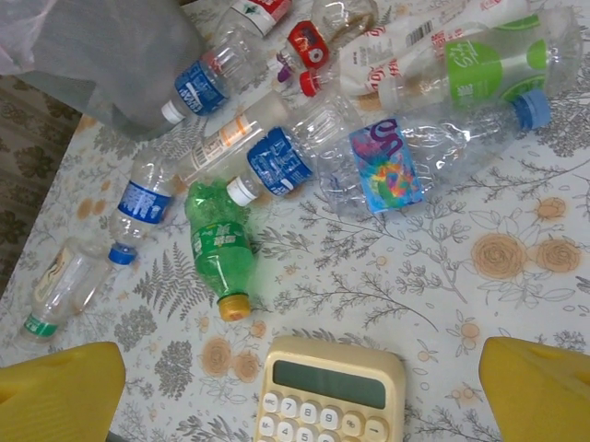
With the camera looking straight north, which compass direction, west or east, leads from the green bottle at (221, 253) toward the yellow calculator at (327, 395)?

East.

From the camera's view, does putting your hand on the right side of the green bottle at (221, 253) and pushing move the green bottle at (221, 253) toward the multicoloured-label bottle at (387, 166)?

No.

